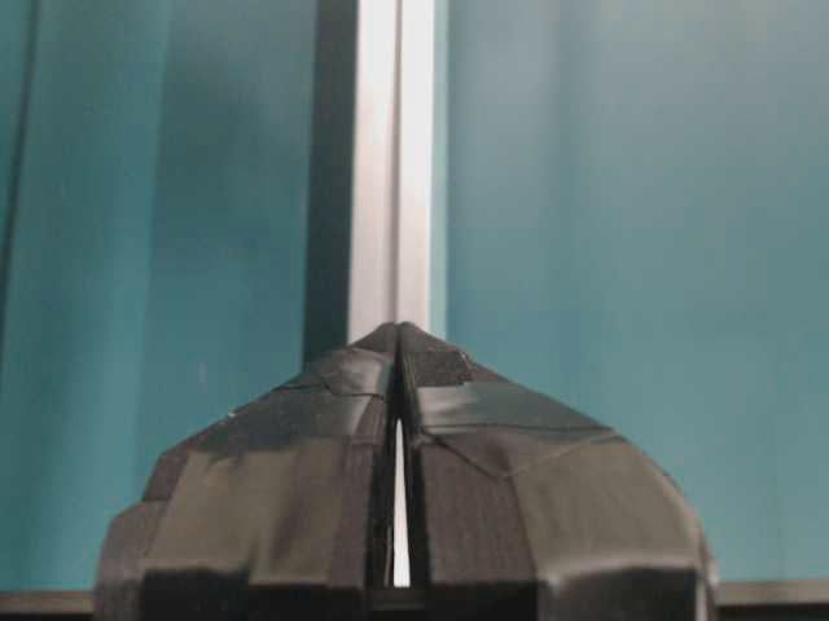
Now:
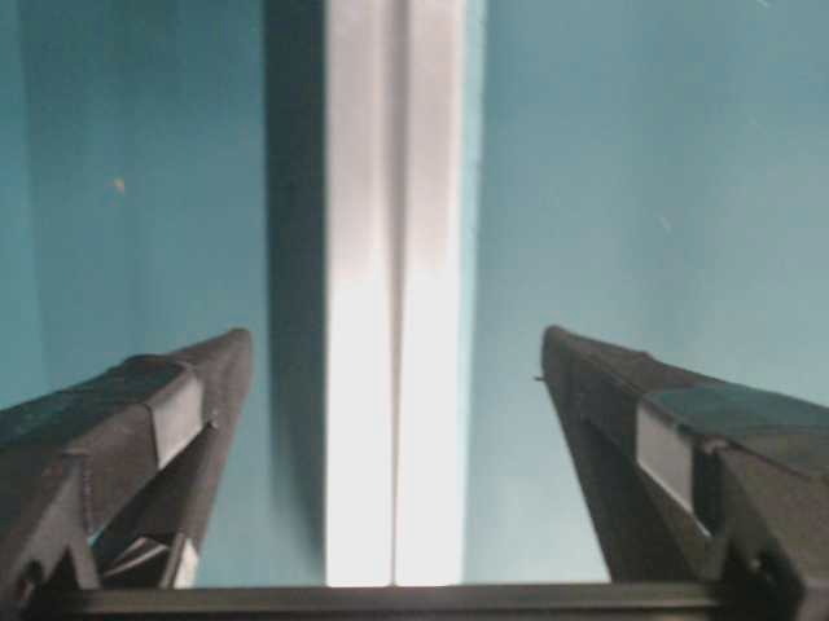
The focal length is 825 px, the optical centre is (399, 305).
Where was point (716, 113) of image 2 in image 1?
[598, 315]
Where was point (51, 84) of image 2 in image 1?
[164, 298]
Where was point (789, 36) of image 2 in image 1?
[638, 268]
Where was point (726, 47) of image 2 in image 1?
[599, 275]
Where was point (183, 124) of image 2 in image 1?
[249, 323]
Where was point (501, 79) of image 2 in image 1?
[457, 295]
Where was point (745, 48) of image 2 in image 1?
[611, 275]
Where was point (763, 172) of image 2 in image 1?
[634, 353]
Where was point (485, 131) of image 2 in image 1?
[447, 327]
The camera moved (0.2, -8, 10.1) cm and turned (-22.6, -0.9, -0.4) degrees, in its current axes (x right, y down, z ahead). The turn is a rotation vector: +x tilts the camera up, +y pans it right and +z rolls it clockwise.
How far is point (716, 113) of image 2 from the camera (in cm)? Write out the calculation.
In image 1: (598, 315)
Lens distortion: small
Corrected for the turn = (598, 315) rotated by (22.6, 0.9, 0.4) degrees = (629, -26)
Disparity in y = -26 - 113 = -139 px
Pixels from centre = -26 - 305 = -331 px
Depth = (focal length × move down - pixels from centre × move ahead) / disparity = (825 × (-8) - (-331) × 10.1) / (-139) = (-6600 - (-3343.1)) / (-139) = -3256.9 / (-139) = 23.4 cm
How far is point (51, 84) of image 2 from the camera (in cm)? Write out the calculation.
In image 1: (164, 298)
Lens distortion: small
Corrected for the turn = (164, 298) rotated by (22.6, 0.9, 0.4) degrees = (160, -48)
Disparity in y = -48 - 84 = -132 px
Pixels from centre = -48 - 305 = -353 px
Depth = (focal length × move down - pixels from centre × move ahead) / disparity = (825 × (-8) - (-353) × 10.1) / (-132) = (-6600 - (-3565.3)) / (-132) = -3034.7 / (-132) = 23.0 cm
